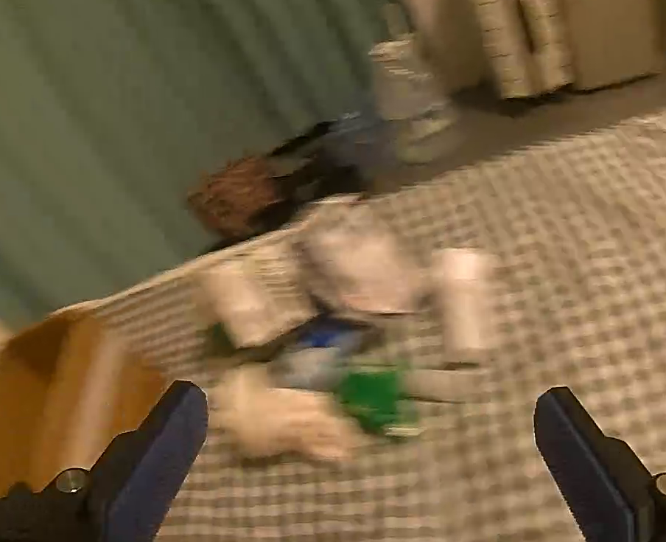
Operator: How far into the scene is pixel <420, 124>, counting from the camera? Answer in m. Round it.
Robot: That's 1.50m.
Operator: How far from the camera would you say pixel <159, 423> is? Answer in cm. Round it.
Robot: Its depth is about 10cm.
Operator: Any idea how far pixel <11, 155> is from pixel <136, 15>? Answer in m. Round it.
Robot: Close to 0.89m.
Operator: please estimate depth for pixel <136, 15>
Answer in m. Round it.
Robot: Close to 1.44m.
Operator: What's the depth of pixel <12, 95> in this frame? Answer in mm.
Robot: Looks like 900mm.
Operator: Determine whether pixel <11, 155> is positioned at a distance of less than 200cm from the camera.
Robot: Yes.
